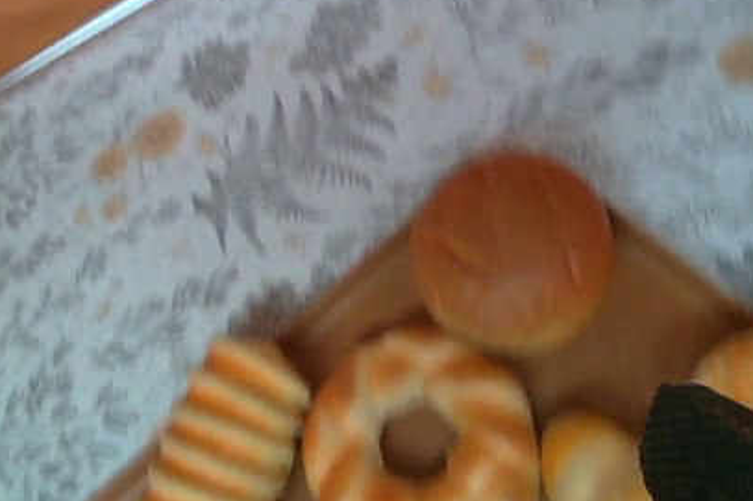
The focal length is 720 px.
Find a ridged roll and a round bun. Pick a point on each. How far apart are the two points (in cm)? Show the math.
Ridged roll: pixel (217, 476), depth ≈ 31.5 cm
Round bun: pixel (513, 250), depth ≈ 30.9 cm
Gap across the image ≈ 16.2 cm
Depth gap = 31.5 - 30.9 = 0.6 cm
Distance = √(gap across the image² + depth gap²) = √(16.2² + 0.6²) = 16.2 cm
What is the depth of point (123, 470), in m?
0.387
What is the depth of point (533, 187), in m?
0.320
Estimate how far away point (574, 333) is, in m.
0.325
